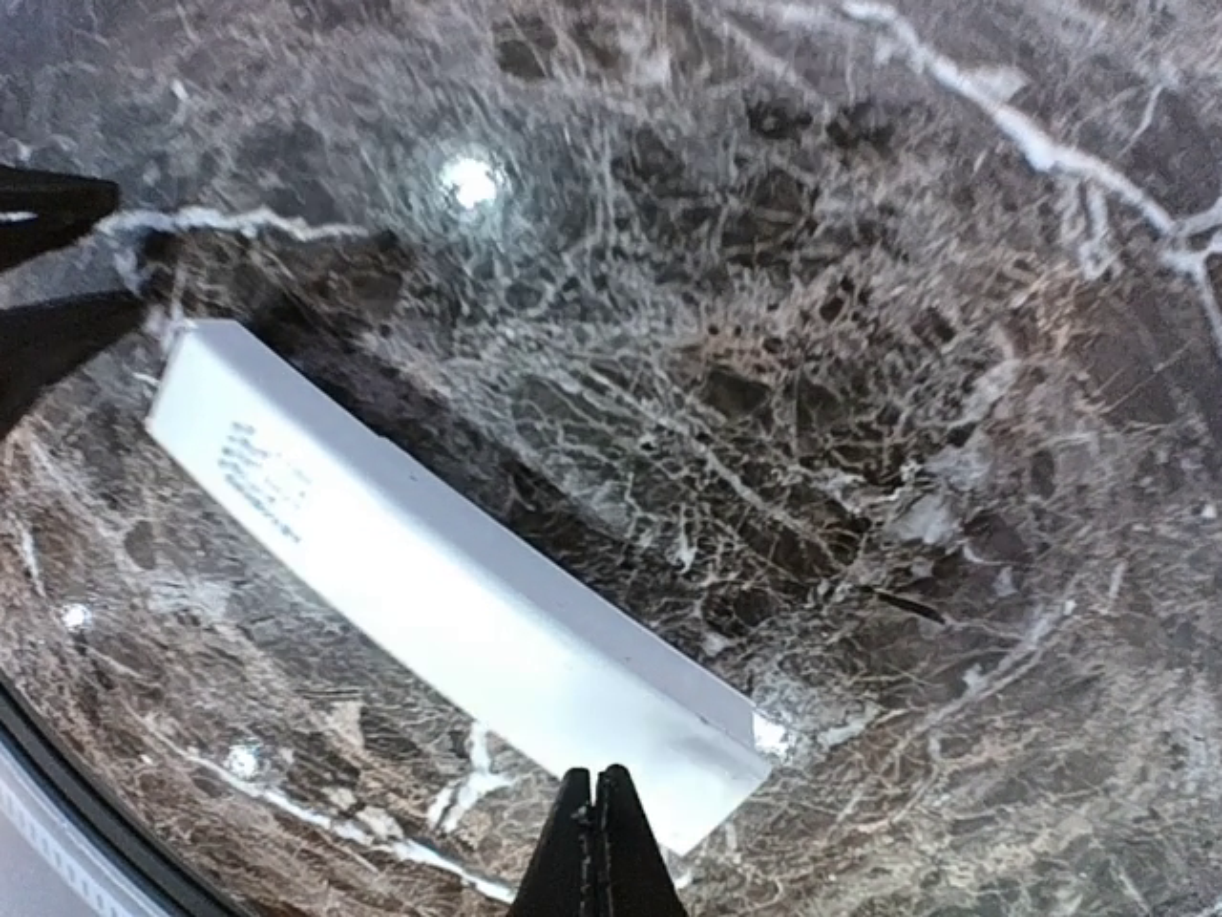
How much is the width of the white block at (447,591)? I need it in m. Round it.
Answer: 0.03 m
